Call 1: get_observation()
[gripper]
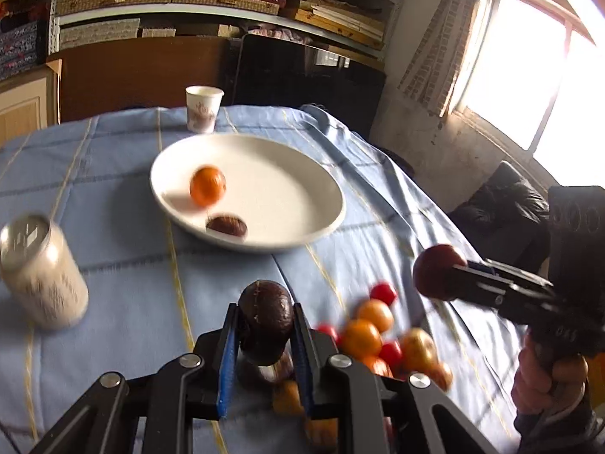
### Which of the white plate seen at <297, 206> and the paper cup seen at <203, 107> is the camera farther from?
paper cup

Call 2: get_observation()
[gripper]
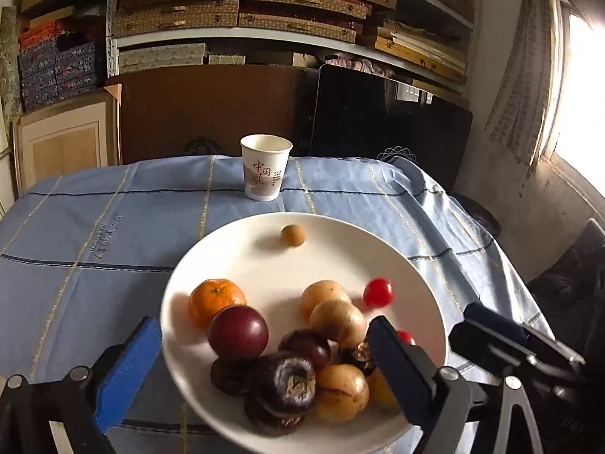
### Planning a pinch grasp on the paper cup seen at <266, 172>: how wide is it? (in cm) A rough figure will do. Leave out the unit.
6

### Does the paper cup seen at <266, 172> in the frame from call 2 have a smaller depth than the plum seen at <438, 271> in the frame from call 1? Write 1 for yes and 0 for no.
0

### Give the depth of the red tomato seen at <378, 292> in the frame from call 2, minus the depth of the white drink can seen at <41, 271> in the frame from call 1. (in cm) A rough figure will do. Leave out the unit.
9

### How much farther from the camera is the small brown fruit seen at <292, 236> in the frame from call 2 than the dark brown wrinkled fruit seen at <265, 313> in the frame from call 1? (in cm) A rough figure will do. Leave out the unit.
18

